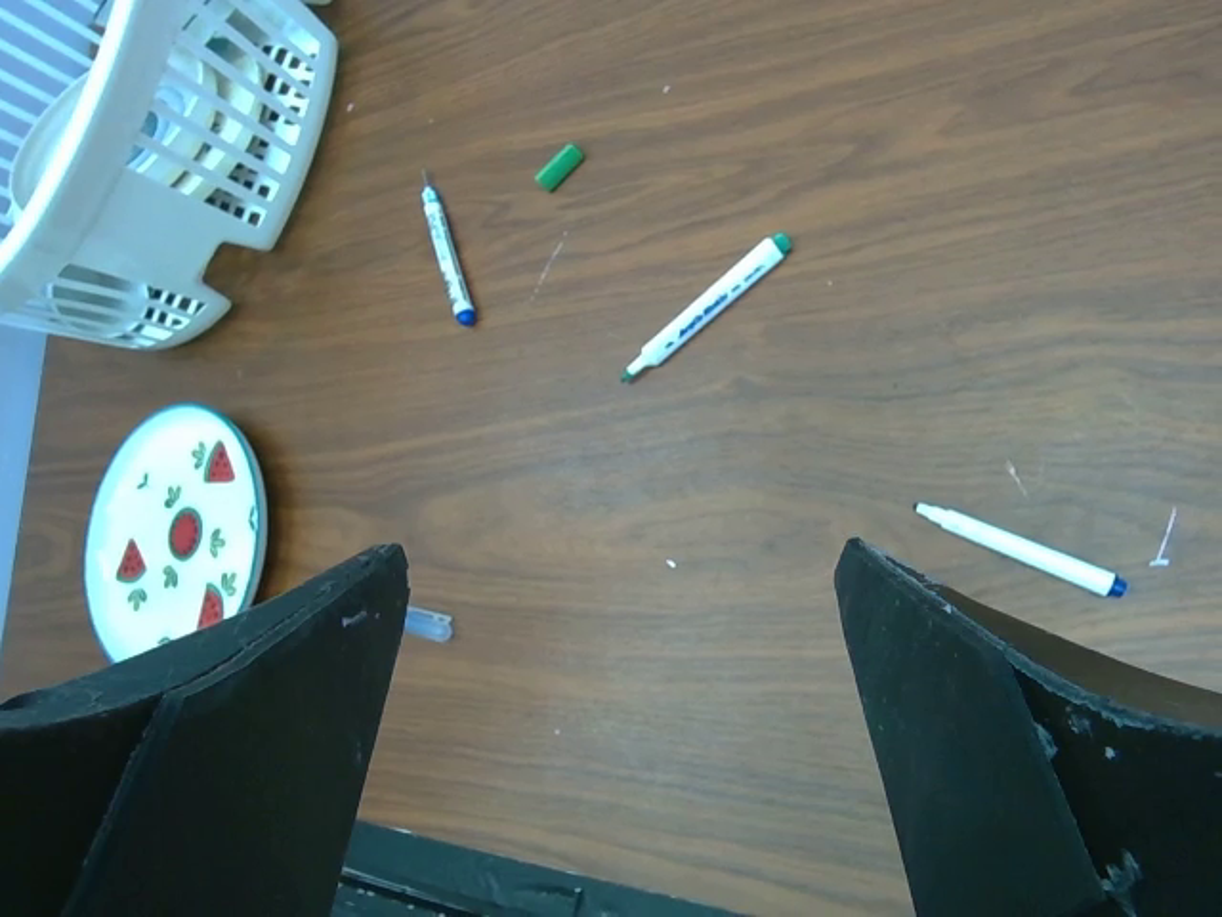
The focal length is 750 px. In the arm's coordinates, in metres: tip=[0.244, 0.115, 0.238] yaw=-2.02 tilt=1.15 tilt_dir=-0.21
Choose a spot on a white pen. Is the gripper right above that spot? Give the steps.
White pen: at (1058, 564)
Going straight down, the gripper lands at: (856, 602)
Error right in the image: about 0.083 m
Error up in the image: about 0.014 m
Image right, in the arm's axes = (cos(yaw), sin(yaw)) = (cos(-2.02), sin(-2.02)) = (-0.434, -0.901)
Image up, in the arm's axes = (-sin(yaw), cos(yaw)) = (0.901, -0.434)
Move = error right * image right + error up * image up = 0.083 * (-0.434, -0.901) + 0.014 * (0.901, -0.434) = (-0.023, -0.081) m
Goal = tip + move = (0.244, 0.115) + (-0.023, -0.081) = (0.221, 0.034) m
Distance to move = sqrt((-0.023)^2 + (-0.081)^2) = 0.084 m
Lined up (within 0.02 m)? 0.084 >= 0.02, so no
